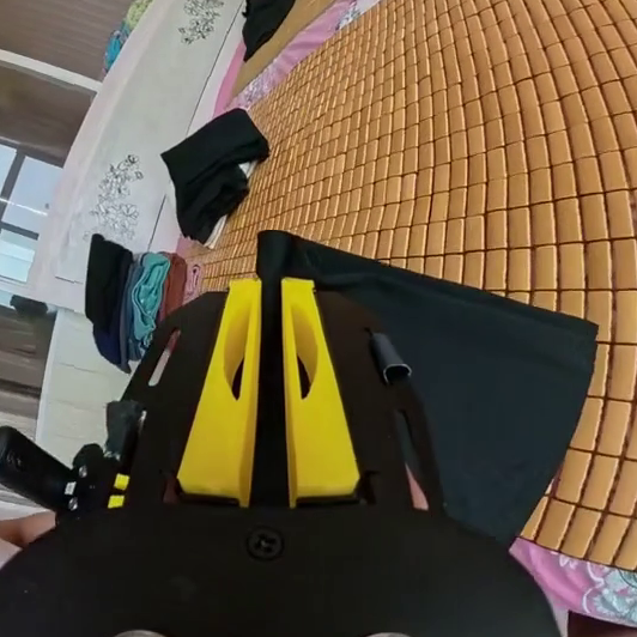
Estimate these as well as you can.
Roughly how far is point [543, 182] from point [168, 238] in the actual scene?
118.5 centimetres
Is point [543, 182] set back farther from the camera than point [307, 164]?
no
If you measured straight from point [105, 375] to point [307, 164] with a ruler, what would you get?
118.1 centimetres
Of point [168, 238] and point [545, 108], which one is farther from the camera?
point [168, 238]
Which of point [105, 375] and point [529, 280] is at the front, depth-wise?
point [529, 280]
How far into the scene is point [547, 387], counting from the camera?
21.7 centimetres
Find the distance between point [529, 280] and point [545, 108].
16.9 centimetres
